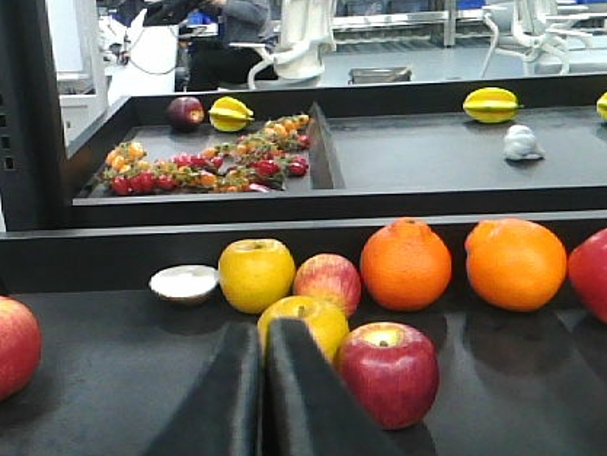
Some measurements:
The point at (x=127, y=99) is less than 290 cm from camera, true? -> Yes
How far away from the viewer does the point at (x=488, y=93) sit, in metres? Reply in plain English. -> From the viewpoint of this photo, the point at (x=488, y=93) is 1.518 m away.
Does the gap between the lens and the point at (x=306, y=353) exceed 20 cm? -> No
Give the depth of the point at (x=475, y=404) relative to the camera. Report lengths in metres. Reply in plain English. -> The point at (x=475, y=404) appears at a camera distance of 0.625 m.
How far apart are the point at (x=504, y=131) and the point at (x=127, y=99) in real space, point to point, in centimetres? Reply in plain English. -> From the point at (x=504, y=131) to the point at (x=127, y=99) it is 80.1 cm.
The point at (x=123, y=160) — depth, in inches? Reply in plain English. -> Along the camera's viewing axis, the point at (x=123, y=160) is 49.8 in out.
